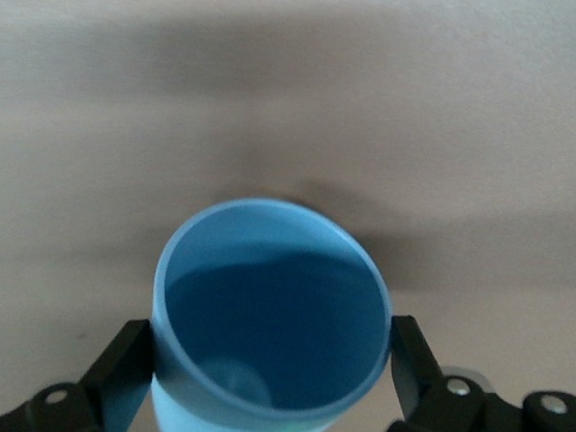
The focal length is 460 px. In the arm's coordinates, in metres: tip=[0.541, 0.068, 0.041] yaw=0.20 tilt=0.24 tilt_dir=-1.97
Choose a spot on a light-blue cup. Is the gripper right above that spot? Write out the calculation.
Light-blue cup: pixel (271, 315)
Spot straight below the gripper: (271, 330)
Offset right in the picture ≈ -0.007 m
Offset up in the picture ≈ -0.016 m (measured parallel to the ground, though from here the point appears above the landing spot)
Picture right, in the arm's axes = (cos(yaw), sin(yaw)) = (cos(0.20), sin(0.20)) = (0.980, 0.199)
Picture up, in the arm's axes = (-sin(yaw), cos(yaw)) = (-0.199, 0.980)
Move = offset right × picture right + offset up × picture up = -0.007 × (0.980, 0.199) + (-0.016) × (-0.199, 0.980) = (-0.004, -0.017) m
Target = tip + move = (0.541, 0.068) + (-0.004, -0.017) = (0.537, 0.051) m
Distance to move = √((-0.004)² + (-0.017)²) = 0.017 m
Lined up (within 0.02 m)? 0.017 < 0.02, so yes
